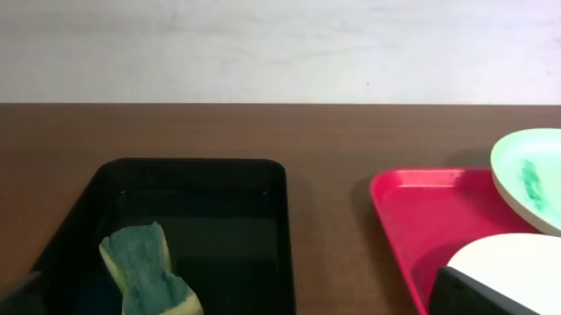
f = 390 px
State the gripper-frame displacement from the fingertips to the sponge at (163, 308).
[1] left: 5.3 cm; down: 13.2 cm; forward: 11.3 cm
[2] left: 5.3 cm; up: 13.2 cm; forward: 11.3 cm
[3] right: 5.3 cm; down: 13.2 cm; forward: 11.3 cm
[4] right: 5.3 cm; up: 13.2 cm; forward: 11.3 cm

1

